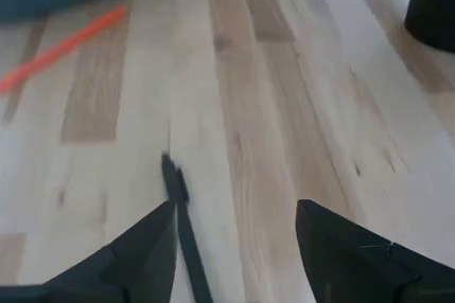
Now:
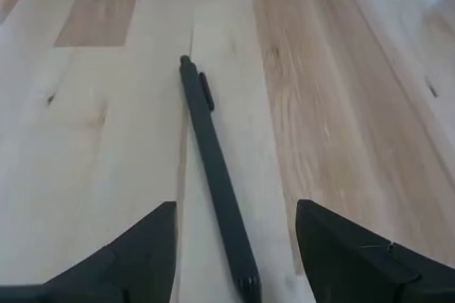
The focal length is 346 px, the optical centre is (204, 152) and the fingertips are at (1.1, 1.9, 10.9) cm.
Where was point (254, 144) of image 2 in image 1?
[220, 230]
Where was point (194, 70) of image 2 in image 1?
[173, 167]
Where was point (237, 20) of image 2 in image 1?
[206, 108]
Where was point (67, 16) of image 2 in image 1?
[65, 110]
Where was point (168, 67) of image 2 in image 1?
[152, 161]
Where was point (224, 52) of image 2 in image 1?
[196, 142]
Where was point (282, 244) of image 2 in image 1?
out of view
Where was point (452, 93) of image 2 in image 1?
[372, 171]
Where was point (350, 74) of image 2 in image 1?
[295, 157]
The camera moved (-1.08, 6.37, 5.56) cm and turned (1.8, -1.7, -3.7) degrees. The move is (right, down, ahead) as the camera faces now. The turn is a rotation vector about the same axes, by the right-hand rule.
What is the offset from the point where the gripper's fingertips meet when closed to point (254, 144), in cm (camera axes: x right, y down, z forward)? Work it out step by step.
In image 1: (220, 230)
Lens distortion: small
With the camera's turn undone = (220, 230) rotated by (-1.8, 1.7, 3.7) degrees = (225, 243)
Shift in y = 243 - 144 = 99 px
Pixels from centre = 243 - 152 = 91 px
Depth = (focal length * move down - pixels from centre * move ahead) / shift = (346 * 6.37 - 91 * 5.56) / 99 = (2204.02 - 505.96) / 99 = 1698.06 / 99 = 17.2 cm
Right of the camera = (x - centre x) * depth / focal length = (254 - 204) * 17.2 / 346 = 2.5 cm
Down from the camera = (y - centre y) * depth / focal length = (144 - 152) * 17.2 / 346 = -0.4 cm
Offset = (right, down, depth) - fingertips = (2.5, -0.4, 17.2) - (1.1, 1.9, 10.9) = (1.4, -2.3, 6.3) cm
Between the fingers? no
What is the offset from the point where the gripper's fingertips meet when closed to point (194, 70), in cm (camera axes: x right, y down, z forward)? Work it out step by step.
In image 1: (173, 167)
Lens distortion: small
With the camera's turn undone = (173, 167) rotated by (-1.8, 1.7, 3.7) degrees = (182, 176)
Shift in y = 176 - 70 = 106 px
Pixels from centre = 176 - 152 = 24 px
Depth = (focal length * move down - pixels from centre * move ahead) / shift = (346 * 6.37 - 24 * 5.56) / 106 = (2204.02 - 133.44) / 106 = 2070.58 / 106 = 19.5 cm
Right of the camera = (x - centre x) * depth / focal length = (194 - 204) * 19.5 / 346 = -0.6 cm
Down from the camera = (y - centre y) * depth / focal length = (70 - 152) * 19.5 / 346 = -4.6 cm
Offset = (right, down, depth) - fingertips = (-0.6, -4.6, 19.5) - (1.1, 1.9, 10.9) = (-1.7, -6.5, 8.6) cm
Between the fingers? no
